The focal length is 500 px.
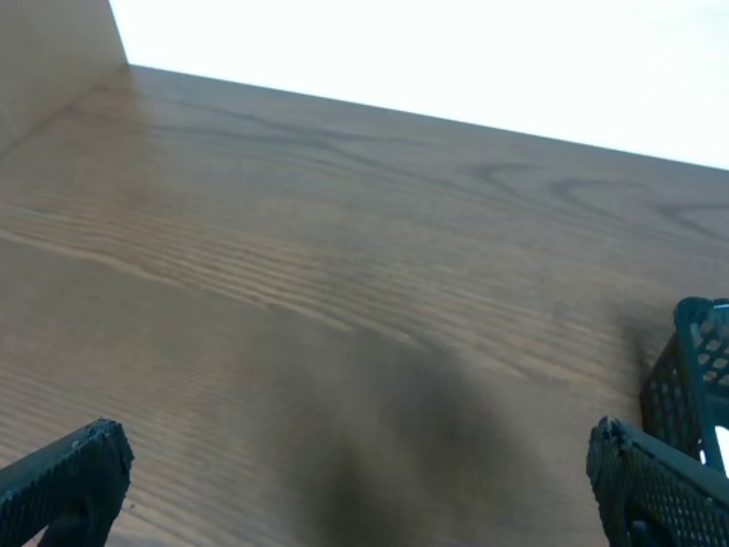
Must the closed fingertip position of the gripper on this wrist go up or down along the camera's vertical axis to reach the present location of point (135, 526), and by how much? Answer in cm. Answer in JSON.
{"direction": "down", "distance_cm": 12.0}

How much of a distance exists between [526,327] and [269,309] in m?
0.21

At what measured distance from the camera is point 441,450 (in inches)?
13.16

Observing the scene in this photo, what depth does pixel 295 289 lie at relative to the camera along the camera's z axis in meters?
0.43

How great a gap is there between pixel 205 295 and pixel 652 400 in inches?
13.77

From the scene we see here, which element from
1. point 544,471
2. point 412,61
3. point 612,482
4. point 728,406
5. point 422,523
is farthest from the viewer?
point 412,61

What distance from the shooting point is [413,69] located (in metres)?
0.59

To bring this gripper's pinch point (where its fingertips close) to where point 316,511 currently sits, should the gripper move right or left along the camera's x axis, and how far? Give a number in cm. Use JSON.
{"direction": "left", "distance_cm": 2.7}

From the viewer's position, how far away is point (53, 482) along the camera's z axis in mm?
74

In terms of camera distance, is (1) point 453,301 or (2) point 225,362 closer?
(2) point 225,362

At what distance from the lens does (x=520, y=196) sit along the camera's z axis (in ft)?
1.72

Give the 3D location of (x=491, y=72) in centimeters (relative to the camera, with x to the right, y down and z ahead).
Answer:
(14.5, -23.1, 56.6)

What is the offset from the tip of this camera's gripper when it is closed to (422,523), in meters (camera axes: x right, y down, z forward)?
(0.039, 0.120, 0.207)

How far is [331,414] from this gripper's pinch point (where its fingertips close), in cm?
26.3

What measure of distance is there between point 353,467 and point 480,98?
455 mm

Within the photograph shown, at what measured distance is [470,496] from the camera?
0.32 metres

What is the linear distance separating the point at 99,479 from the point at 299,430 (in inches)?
10.39

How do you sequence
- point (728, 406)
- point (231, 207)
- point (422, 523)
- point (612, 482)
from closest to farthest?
1. point (612, 482)
2. point (422, 523)
3. point (728, 406)
4. point (231, 207)

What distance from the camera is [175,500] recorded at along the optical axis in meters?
0.30

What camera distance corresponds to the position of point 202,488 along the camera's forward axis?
0.31 meters

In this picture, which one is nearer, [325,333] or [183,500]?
[183,500]

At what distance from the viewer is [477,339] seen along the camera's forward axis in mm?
397

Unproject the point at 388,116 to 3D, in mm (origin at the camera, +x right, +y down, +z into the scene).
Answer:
(29, -198, 623)

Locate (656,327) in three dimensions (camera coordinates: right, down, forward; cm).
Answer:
(24.3, 4.5, 41.3)

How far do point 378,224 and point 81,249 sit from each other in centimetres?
27.9

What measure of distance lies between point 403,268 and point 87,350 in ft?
0.88
